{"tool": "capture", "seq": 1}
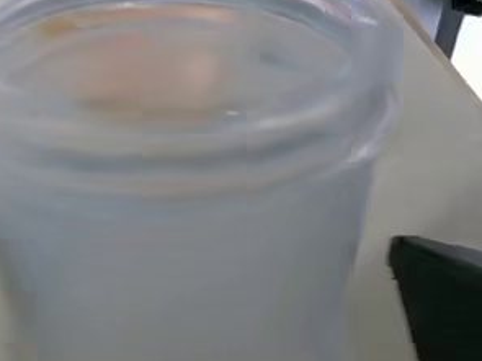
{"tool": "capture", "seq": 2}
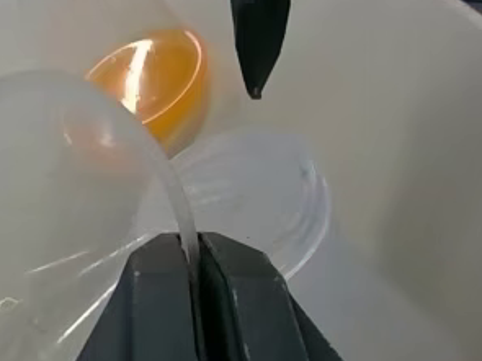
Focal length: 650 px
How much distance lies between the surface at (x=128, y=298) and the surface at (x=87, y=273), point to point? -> approx. 7.5 cm
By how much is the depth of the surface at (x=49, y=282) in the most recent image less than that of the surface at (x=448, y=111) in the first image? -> 17.6 cm
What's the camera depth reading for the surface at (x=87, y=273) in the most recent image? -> approx. 14.4 cm
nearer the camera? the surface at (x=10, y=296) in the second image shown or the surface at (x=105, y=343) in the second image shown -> the surface at (x=105, y=343) in the second image shown
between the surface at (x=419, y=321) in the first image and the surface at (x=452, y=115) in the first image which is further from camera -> the surface at (x=452, y=115) in the first image
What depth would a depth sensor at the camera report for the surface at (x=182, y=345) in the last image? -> approx. 6.6 cm
